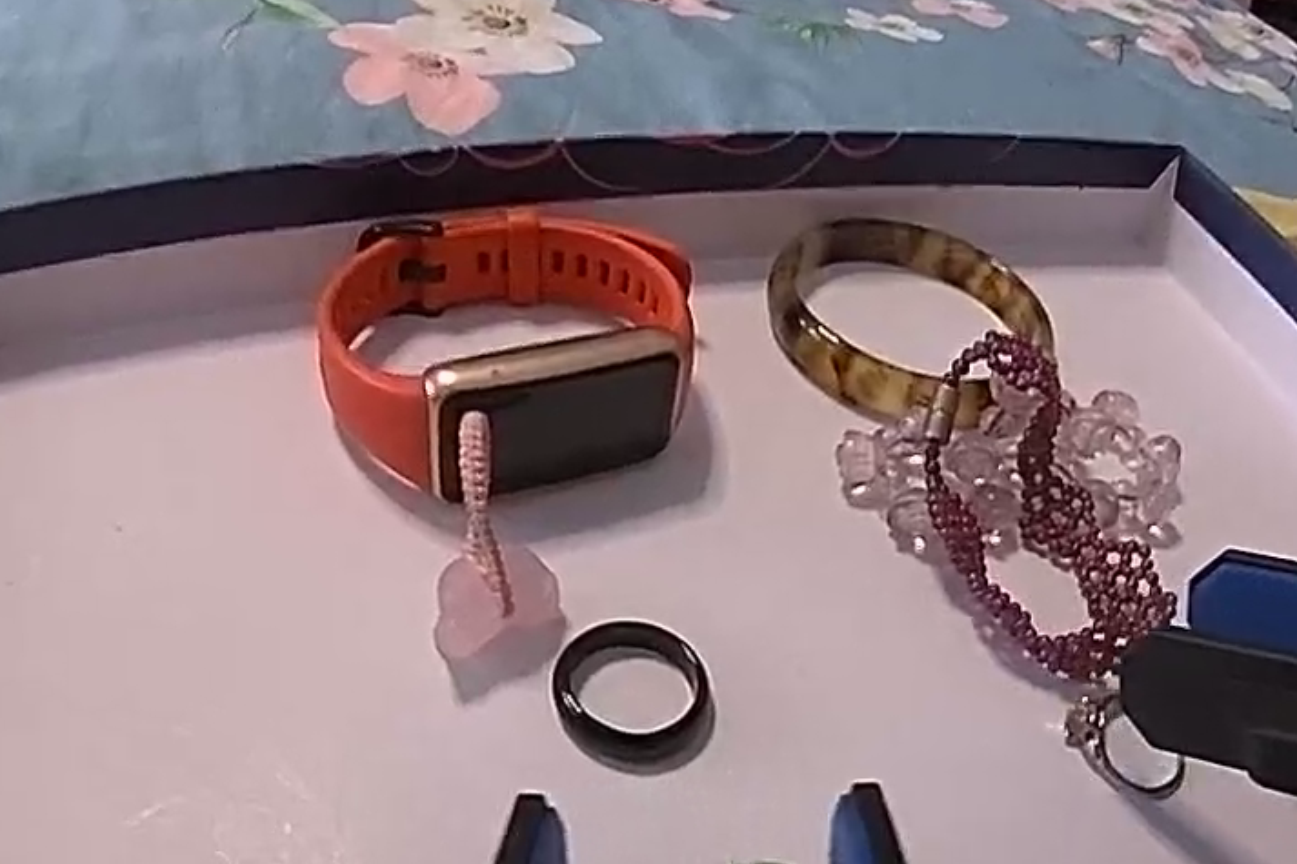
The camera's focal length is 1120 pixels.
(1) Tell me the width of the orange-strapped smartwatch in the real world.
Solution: 0.061 metres.
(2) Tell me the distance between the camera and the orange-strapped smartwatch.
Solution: 0.177 metres.
